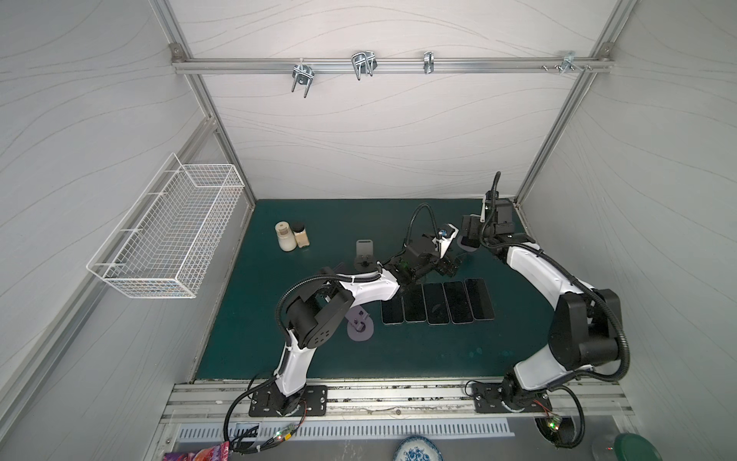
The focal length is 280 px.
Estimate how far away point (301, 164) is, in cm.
113.5
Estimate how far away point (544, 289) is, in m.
0.544
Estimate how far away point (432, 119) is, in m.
0.971
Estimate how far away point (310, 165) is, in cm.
112.8
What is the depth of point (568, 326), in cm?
46.3
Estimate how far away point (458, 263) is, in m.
0.775
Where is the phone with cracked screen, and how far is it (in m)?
(456, 293), 0.953 m
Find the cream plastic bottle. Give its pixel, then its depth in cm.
(287, 242), 105.3 cm
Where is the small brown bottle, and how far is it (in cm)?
(299, 231), 101.6 cm
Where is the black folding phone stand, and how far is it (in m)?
(411, 249), 0.685 m
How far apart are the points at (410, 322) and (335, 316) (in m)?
0.459
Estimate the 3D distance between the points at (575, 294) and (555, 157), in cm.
77.3
